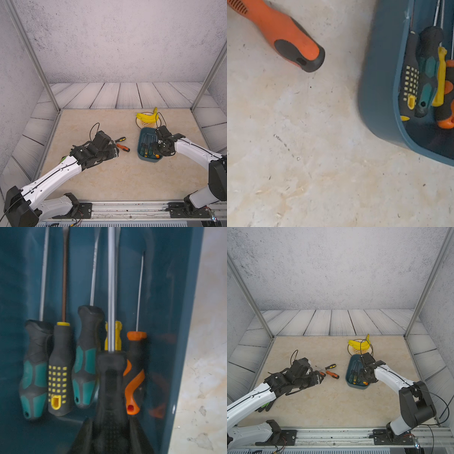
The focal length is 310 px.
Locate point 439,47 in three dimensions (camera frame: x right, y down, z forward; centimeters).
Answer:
(11.0, -7.2, 37.4)

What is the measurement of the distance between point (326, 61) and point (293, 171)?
105 mm

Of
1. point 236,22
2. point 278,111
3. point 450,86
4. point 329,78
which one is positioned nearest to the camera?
point 236,22

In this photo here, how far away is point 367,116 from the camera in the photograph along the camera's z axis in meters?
0.317

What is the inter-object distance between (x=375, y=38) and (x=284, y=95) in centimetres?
11.2

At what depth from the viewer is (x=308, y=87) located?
29.6 centimetres

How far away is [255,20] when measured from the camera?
0.804ft

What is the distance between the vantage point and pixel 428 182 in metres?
0.402

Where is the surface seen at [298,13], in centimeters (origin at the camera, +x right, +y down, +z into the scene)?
(-4.1, -9.0, 28.8)

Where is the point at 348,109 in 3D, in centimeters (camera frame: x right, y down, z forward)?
(0.7, -0.4, 32.6)

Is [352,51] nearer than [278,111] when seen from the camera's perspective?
No

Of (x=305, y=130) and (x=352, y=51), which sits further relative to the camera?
(x=352, y=51)

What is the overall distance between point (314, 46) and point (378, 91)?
0.236ft

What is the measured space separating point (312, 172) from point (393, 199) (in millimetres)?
113

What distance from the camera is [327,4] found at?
1.013 feet

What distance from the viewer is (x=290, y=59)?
10.62 inches

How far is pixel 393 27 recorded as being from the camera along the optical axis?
0.294 meters

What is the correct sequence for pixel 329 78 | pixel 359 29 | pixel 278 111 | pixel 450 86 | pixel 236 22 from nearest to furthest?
1. pixel 236 22
2. pixel 278 111
3. pixel 329 78
4. pixel 359 29
5. pixel 450 86

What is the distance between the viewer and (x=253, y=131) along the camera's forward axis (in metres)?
0.263

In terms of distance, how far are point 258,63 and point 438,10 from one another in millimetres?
248

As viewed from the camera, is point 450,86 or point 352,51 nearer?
point 352,51

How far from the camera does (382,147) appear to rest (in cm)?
35.5

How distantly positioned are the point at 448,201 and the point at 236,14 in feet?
1.102
